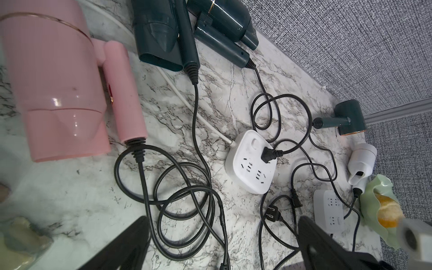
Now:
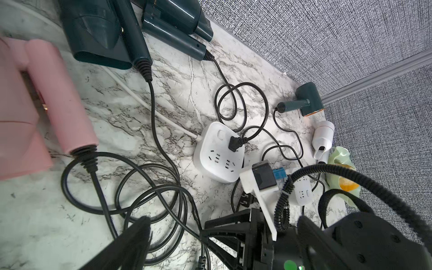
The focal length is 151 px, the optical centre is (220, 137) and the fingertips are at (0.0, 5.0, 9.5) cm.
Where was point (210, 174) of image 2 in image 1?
[241, 182]
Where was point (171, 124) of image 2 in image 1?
[209, 127]
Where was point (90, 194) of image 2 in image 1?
[134, 182]
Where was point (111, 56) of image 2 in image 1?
[167, 58]
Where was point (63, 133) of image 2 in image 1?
[122, 124]
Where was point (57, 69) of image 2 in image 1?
[125, 67]
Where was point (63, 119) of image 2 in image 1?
[124, 112]
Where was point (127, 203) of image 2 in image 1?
[163, 196]
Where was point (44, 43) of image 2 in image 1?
[118, 44]
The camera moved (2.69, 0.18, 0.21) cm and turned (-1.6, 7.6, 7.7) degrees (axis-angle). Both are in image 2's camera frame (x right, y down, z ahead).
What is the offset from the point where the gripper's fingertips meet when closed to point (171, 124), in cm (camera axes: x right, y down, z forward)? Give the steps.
Same point in image 1: (209, 127)
Lens distortion: small
With the camera's turn undone = (209, 127) rotated by (1.6, -7.6, -7.7) degrees = (187, 125)
Parallax in x = 187 − 171 = 16 px
Pixels from centre = 187 − 220 = -33 px
Depth = (focal length × move right − pixels from centre × move ahead) ÷ parallax = (151 × 2.69 − (-33) × 0.21) ÷ 16 = (406.19 − (-6.93)) ÷ 16 = 413.12 ÷ 16 = 25.8 cm
Right of the camera = (x − centre x) × depth ÷ focal length = (171 − 220) × 25.8 ÷ 151 = -8.4 cm
Down from the camera = (y − centre y) × depth ÷ focal length = (124 − 137) × 25.8 ÷ 151 = -2.2 cm
Offset = (right, down, depth) − fingertips = (-8.4, -2.2, 25.8) − (0.0, 5.0, 9.5) = (-8.4, -7.2, 16.3) cm
Between the fingers? no
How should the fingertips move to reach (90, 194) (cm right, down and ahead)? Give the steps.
Same point in image 1: (134, 182)
Lens distortion: small
With the camera's turn undone = (134, 182) rotated by (1.6, -7.6, -7.7) degrees = (114, 195)
Parallax in x = 114 − 90 = 24 px
Pixels from centre = 114 − 220 = -106 px
Depth = (focal length × move right − pixels from centre × move ahead) ÷ parallax = (151 × 2.69 − (-106) × 0.21) ÷ 24 = (406.19 − (-22.26)) ÷ 24 = 428.45 ÷ 24 = 17.9 cm
Right of the camera ≈ -15.5 cm
Down from the camera ≈ 6.3 cm
Offset = (right, down, depth) − fingertips = (-15.5, 6.3, 17.9) − (0.0, 5.0, 9.5) = (-15.5, 1.3, 8.4) cm
Between the fingers? no
